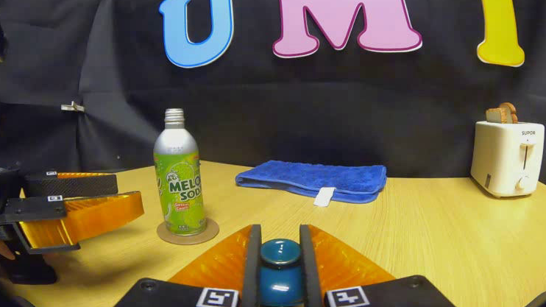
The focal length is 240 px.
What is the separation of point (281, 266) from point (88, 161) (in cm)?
95.6

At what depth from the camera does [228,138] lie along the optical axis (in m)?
0.785

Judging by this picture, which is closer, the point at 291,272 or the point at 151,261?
the point at 291,272

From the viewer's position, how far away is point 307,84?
1.982ft

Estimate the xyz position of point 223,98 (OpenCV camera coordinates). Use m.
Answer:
(-0.161, -0.199, 0.729)

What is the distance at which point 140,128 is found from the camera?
893 millimetres

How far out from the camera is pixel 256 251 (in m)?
0.114

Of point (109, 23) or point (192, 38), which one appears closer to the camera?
point (192, 38)

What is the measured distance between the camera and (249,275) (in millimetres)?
91

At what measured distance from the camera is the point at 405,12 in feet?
1.325

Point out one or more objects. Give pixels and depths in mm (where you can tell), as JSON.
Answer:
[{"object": "wooden table", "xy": [454, 252], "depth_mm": 221}, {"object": "white toaster", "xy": [507, 157]}, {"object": "bottle", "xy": [179, 185], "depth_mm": 303}]

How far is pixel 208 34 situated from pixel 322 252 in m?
0.756

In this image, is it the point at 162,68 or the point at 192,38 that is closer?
the point at 192,38

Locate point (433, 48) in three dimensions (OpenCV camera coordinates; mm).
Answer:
(387, -272, 417)

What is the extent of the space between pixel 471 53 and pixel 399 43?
198 millimetres

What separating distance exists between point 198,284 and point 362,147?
604 mm

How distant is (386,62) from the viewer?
0.491 metres

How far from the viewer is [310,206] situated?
473 millimetres
